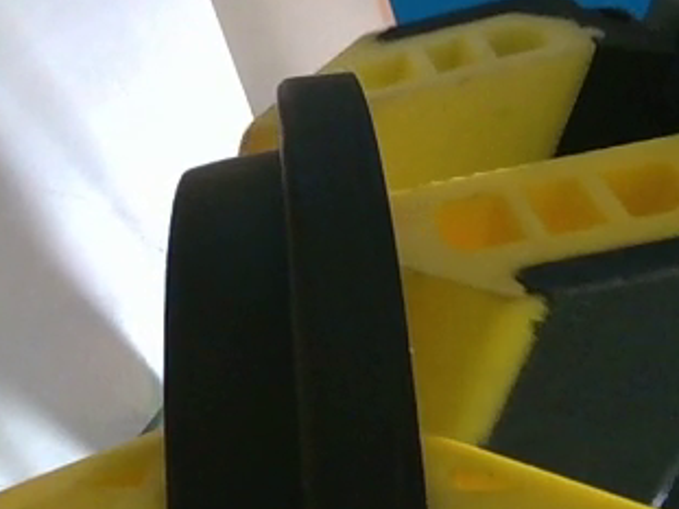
The point at [153, 352] is further than the point at [322, 215] by how much? Use a full sentence. -> The difference in camera distance, the point at [153, 352] minus the point at [322, 215], is 45.8 cm.
distance from camera to the point at [466, 162]? Use a full sentence. -> The range from the camera to the point at [466, 162] is 15.2 cm.
Distance of the point at [409, 492] from camera < 14 cm? -> yes
Distance of the point at [642, 256] from the lens? Use a full sentence. -> The distance between the camera and the point at [642, 256] comes out to 10.5 cm.
How far is the point at [531, 392] from the point at [153, 352]? Use a full sentence. -> The point at [531, 392] and the point at [153, 352] sit about 45.1 cm from each other.
i need the depth for the point at [531, 392]
Use a full sentence. -> The distance between the lens and the point at [531, 392] is 11.0 cm.
What's the depth to the point at [627, 29]? Use a full sentence. -> The scene depth at the point at [627, 29] is 15.6 cm.
Please compute the straight-line distance between the point at [627, 29] and the point at [409, 492]. Use a full sentence. -> The point at [627, 29] and the point at [409, 492] are 11.6 cm apart.
